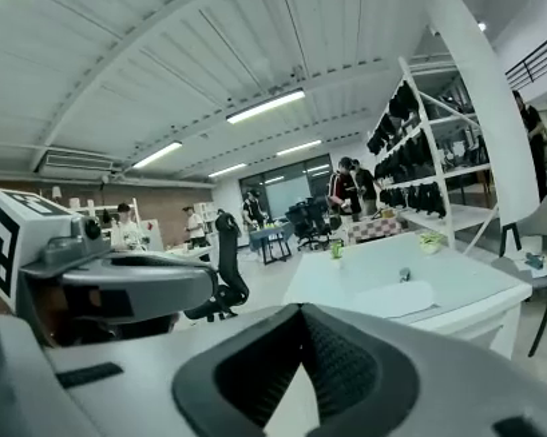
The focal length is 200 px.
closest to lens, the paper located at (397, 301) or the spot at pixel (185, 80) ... The paper located at (397, 301).
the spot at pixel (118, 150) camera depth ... 10.9 ft.
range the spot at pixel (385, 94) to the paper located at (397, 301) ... 14.5 ft.
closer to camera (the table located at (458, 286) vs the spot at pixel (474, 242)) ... The table located at (458, 286).
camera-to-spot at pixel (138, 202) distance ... 13.6 ft.
